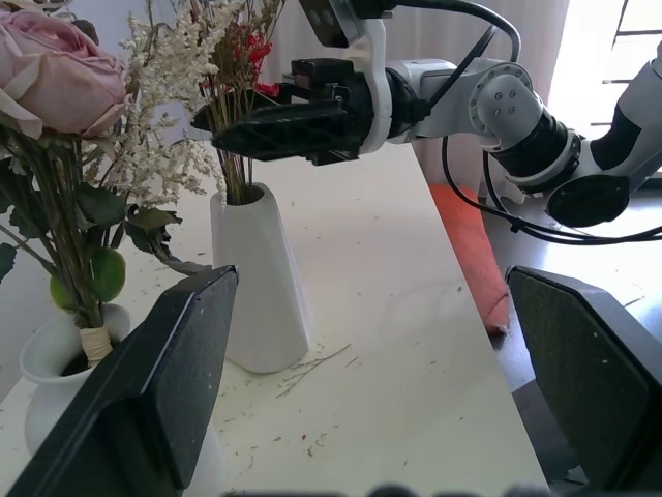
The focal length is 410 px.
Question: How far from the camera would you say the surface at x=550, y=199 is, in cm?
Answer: Roughly 36.2 cm from the viewpoint.

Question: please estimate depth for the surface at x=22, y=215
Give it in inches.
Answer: That's 6.9 in.

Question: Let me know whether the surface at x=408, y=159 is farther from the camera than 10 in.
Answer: yes

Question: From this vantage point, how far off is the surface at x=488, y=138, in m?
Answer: It's roughly 0.334 m from the lens.

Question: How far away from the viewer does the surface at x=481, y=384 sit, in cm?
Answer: 31.3 cm.

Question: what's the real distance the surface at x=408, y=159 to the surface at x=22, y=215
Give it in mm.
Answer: They're about 559 mm apart.

